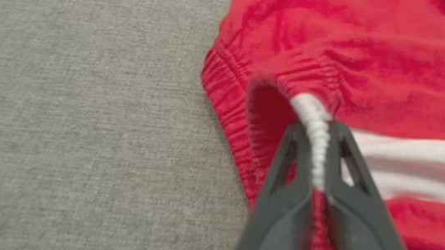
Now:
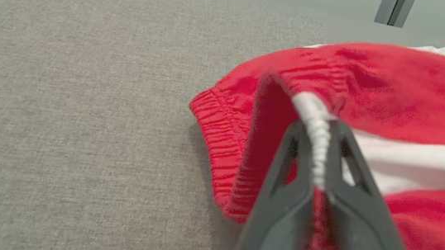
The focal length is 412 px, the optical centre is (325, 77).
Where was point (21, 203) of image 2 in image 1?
[48, 130]
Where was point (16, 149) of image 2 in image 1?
[43, 68]
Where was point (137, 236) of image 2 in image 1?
[186, 170]
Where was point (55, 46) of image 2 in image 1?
out of view
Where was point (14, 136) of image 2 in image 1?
[41, 53]
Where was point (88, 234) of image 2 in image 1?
[128, 167]
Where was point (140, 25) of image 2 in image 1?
out of view
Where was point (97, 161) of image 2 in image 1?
[136, 81]
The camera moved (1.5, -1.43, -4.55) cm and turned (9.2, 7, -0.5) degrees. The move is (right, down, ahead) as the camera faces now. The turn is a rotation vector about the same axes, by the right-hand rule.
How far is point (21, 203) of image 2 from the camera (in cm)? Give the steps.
Same point in image 1: (48, 130)
Lens distortion: too large to triangulate
Depth ~ 17.0 cm
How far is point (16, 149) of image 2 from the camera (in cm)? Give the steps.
Same point in image 1: (43, 68)
Lens distortion: too large to triangulate
Depth ~ 18.9 cm
